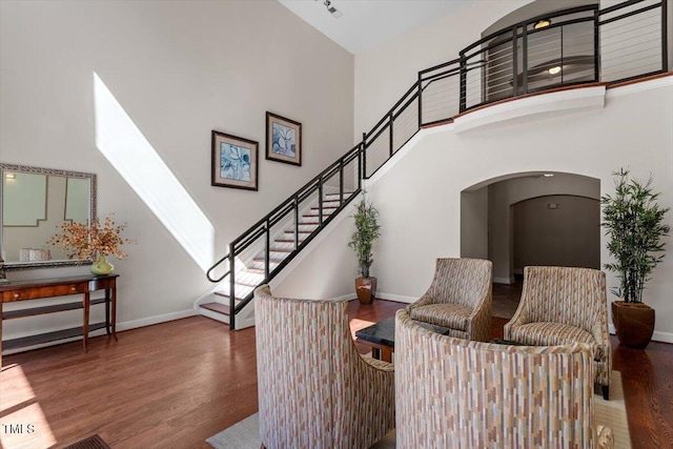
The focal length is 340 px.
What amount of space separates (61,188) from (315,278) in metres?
3.47

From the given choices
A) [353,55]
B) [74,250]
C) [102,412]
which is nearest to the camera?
[102,412]

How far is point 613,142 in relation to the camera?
4.18 metres

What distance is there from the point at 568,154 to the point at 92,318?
642 cm

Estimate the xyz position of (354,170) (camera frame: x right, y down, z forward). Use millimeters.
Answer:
(445, -1297, 8203)

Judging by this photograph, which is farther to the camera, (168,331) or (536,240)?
(536,240)

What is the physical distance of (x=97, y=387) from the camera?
2787 mm

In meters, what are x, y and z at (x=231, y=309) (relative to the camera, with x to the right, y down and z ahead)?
(-1.34, 1.09, 4.33)

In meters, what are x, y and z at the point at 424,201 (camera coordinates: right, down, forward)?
(1.49, -0.39, 5.76)

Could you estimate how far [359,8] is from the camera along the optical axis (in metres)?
6.74

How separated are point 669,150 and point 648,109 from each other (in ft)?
1.75

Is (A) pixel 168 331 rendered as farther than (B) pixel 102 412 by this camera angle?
Yes

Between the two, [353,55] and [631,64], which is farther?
[353,55]

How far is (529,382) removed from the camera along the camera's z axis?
97 cm

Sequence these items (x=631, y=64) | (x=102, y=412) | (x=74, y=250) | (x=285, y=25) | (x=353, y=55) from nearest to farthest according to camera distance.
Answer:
(x=102, y=412) → (x=74, y=250) → (x=631, y=64) → (x=285, y=25) → (x=353, y=55)

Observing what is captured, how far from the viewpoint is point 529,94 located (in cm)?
444

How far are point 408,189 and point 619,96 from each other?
3.00 metres

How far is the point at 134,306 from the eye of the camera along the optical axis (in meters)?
4.43

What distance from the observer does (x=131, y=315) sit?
14.5ft

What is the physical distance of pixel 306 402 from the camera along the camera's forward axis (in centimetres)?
170

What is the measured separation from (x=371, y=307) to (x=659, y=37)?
18.8 ft

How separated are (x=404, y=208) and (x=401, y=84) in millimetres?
3252

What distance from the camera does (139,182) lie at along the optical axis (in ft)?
14.8
